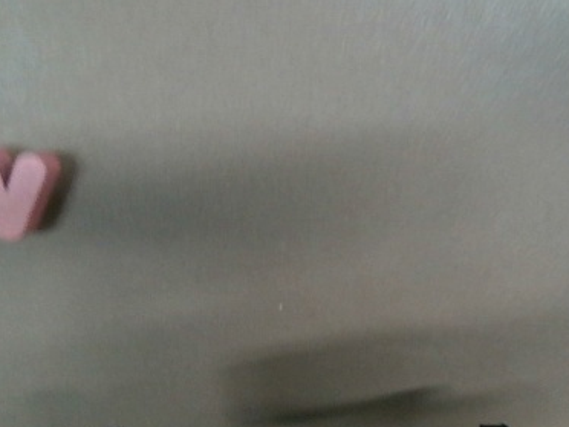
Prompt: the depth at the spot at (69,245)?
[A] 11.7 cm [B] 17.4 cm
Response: [B]

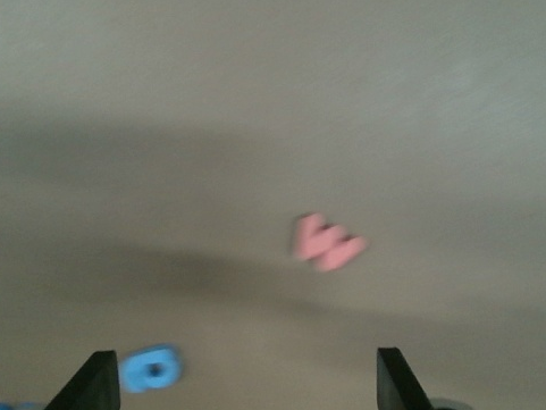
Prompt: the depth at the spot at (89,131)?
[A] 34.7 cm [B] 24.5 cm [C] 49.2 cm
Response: [B]

